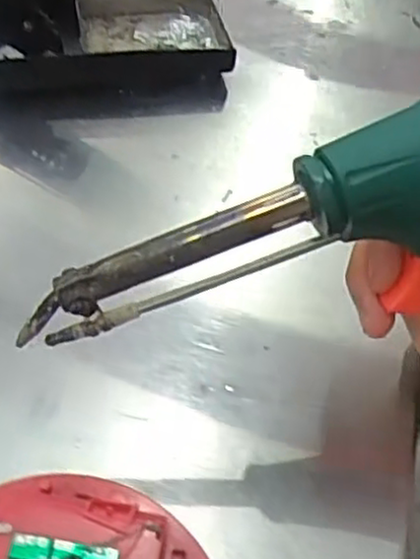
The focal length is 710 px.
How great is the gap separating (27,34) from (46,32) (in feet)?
0.041

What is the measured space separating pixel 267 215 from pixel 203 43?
0.261 meters

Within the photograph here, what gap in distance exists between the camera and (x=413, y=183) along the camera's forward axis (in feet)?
0.701

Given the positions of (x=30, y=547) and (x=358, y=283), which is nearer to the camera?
(x=30, y=547)

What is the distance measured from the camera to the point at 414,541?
1.291 ft

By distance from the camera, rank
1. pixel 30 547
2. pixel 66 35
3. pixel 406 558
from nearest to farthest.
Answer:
pixel 30 547 → pixel 406 558 → pixel 66 35

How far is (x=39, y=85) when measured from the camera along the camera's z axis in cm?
41.9

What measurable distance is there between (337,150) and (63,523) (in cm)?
15.6

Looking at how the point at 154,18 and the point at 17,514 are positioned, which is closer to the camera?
the point at 17,514

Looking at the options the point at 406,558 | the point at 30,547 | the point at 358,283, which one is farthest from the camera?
the point at 406,558

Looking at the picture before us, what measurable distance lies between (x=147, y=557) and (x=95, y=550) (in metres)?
0.018

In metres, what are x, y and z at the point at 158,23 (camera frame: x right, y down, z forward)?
(-0.034, -0.171, 0.461)

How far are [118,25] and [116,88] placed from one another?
0.201 feet

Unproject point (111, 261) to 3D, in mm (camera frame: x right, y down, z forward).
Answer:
(-30, -6, 220)

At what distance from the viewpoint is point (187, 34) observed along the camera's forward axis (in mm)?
442

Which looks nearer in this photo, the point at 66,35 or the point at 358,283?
the point at 358,283

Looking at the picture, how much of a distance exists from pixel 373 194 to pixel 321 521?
0.790 ft

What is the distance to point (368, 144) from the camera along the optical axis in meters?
0.221

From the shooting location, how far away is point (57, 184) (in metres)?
0.530

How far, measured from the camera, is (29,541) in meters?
0.241

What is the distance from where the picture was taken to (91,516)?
251 mm

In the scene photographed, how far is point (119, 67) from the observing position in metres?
0.423

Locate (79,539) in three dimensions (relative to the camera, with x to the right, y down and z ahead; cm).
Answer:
(-4.4, 8.8, 24.7)
